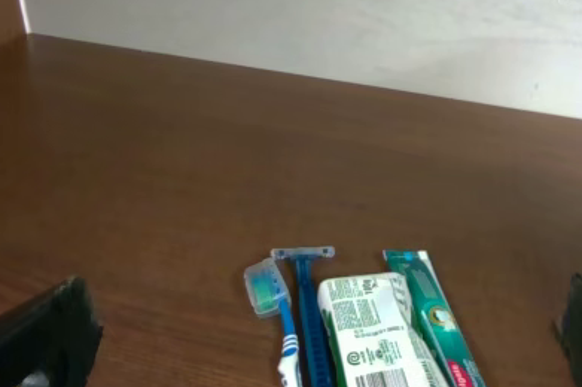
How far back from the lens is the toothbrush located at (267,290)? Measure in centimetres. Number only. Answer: 30.7
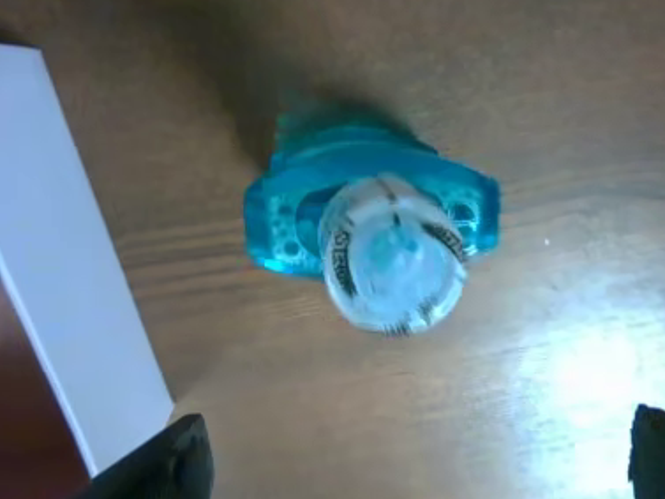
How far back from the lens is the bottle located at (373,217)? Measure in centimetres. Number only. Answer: 11.8
